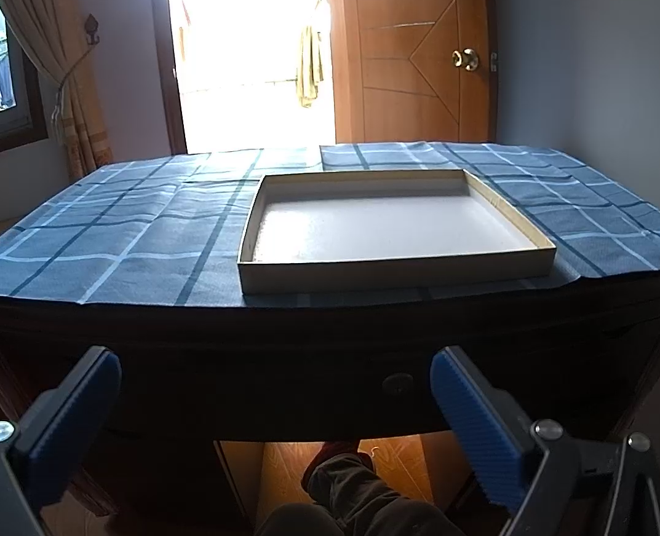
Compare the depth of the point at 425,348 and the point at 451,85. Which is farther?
point at 451,85
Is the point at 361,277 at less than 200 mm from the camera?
No
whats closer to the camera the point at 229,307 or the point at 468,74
point at 229,307
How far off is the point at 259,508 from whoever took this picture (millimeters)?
749
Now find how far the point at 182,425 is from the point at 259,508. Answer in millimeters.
551
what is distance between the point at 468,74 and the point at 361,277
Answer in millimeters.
1028
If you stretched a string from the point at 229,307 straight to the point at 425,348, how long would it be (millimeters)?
168
